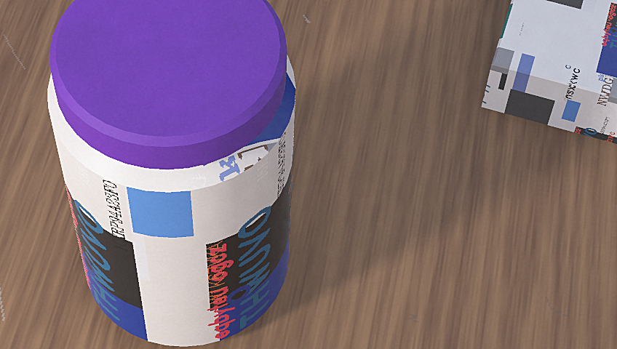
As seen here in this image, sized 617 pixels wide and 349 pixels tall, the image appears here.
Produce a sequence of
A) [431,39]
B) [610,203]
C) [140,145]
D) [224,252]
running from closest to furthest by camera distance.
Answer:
[140,145], [224,252], [610,203], [431,39]

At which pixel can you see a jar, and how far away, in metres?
(177, 160), 0.357 metres

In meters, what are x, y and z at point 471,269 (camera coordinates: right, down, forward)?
(0.059, 0.034, 0.473)

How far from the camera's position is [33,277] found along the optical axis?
1.528 ft

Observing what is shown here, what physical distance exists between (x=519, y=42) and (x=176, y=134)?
0.189 meters

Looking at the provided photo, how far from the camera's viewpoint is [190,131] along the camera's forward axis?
352 millimetres

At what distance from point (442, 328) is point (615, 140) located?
0.352ft

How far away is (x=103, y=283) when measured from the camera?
429 millimetres

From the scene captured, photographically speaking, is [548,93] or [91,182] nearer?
[91,182]

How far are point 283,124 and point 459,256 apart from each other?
0.125 metres

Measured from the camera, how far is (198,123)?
354 millimetres

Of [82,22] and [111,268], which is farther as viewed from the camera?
[111,268]

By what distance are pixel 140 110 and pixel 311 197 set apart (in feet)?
0.470

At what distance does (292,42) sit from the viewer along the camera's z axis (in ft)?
1.735

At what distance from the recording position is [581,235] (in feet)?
1.584

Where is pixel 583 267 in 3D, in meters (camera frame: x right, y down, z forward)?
(0.100, 0.034, 0.475)

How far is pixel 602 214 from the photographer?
1.602ft

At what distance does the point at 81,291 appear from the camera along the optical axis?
46.3 cm
